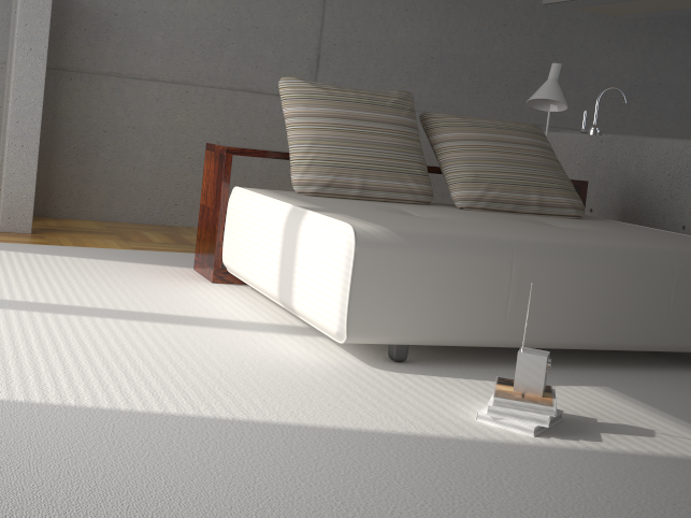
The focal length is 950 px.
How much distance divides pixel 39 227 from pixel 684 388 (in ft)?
13.8

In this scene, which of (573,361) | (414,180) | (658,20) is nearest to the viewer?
(573,361)

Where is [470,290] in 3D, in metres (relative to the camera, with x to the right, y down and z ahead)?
(0.47, 0.12, 3.68)

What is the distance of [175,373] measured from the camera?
316 centimetres

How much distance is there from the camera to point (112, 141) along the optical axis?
274 inches

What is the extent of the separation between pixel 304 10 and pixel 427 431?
16.9ft

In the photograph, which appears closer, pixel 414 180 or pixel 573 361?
pixel 573 361

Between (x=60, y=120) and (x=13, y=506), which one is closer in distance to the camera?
(x=13, y=506)

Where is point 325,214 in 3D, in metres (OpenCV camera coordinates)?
(-0.08, -0.18, 3.81)

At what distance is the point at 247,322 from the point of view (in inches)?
161

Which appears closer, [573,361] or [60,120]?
[573,361]

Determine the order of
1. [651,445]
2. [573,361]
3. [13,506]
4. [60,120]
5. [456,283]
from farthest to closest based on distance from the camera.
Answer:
[60,120] > [573,361] > [456,283] > [651,445] > [13,506]

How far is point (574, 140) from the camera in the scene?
22.2 feet

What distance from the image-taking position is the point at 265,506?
2.18 metres

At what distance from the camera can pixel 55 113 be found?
675 cm

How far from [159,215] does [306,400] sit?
4406 mm

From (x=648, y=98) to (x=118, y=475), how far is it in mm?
7589

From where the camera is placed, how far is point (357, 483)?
2.40 metres

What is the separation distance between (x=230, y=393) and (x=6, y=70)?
4212 millimetres

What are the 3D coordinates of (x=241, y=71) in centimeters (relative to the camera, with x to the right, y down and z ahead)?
(-81, -145, 725)

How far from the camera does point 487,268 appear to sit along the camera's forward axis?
145 inches

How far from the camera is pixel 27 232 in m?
5.90

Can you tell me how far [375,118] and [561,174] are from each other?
1103mm
